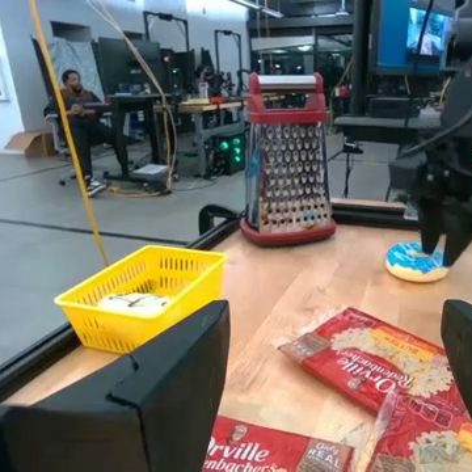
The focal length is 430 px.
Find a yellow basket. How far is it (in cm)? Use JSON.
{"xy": [177, 273], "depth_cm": 51.5}
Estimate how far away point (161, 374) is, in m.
0.067
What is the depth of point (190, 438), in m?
0.079
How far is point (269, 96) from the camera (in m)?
0.613
